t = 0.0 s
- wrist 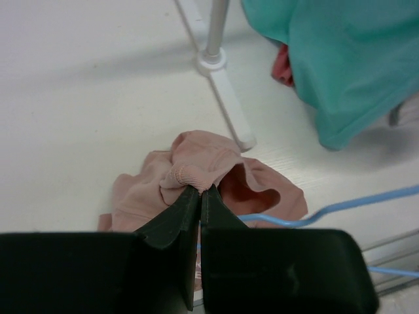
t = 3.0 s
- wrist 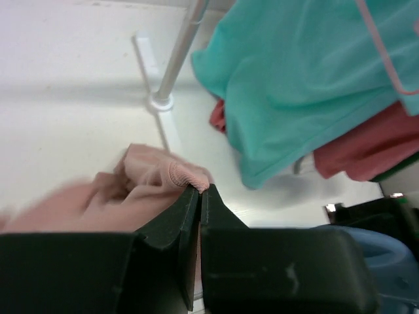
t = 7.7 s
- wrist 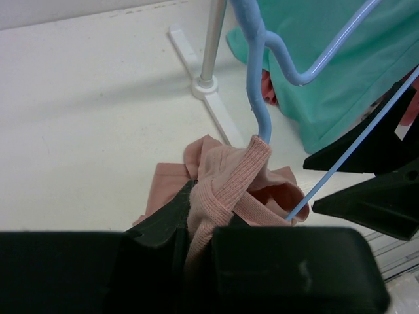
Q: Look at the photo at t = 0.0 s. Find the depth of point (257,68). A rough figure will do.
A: 50 cm
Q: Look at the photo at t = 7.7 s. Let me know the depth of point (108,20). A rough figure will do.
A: 62 cm
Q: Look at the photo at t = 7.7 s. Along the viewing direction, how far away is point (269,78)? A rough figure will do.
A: 58 cm
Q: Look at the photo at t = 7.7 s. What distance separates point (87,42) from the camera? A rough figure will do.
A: 59 cm
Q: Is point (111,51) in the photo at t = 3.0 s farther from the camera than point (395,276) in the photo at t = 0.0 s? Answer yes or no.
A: yes
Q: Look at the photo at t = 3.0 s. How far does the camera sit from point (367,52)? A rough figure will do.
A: 36 cm
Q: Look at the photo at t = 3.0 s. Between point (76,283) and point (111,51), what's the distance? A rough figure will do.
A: 65 cm
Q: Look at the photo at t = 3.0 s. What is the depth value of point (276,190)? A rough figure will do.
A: 61 cm
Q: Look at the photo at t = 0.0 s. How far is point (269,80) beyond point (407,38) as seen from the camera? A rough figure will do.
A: 17 cm
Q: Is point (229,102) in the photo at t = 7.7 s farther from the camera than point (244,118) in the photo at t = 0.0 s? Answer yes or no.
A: yes
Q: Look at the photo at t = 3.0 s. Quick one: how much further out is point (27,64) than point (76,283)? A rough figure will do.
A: 48 cm
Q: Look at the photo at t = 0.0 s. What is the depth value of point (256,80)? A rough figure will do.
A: 50 cm
